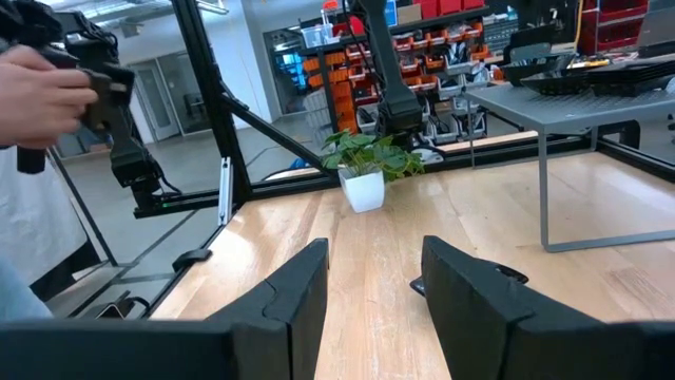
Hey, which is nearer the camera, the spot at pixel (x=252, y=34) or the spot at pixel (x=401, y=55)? the spot at pixel (x=401, y=55)
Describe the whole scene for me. A dark gripper's two jaws reach over a light wooden tabletop, with a leafy object in a pot near the back and a grey raised stand holding black dishes on the right. Black framing and robot arms surround the tabletop, and a person's hand is visible on the left. Behind them is a workshop with shelves of orange and red bins.
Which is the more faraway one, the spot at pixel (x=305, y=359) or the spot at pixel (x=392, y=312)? the spot at pixel (x=392, y=312)
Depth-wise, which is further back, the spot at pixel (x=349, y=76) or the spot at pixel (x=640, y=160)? the spot at pixel (x=349, y=76)
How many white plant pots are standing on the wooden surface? There is one white pot on the wooden surface.
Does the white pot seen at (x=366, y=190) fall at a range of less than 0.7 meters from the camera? yes
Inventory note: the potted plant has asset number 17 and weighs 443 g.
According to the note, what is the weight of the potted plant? 443 g
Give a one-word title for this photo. Workshop
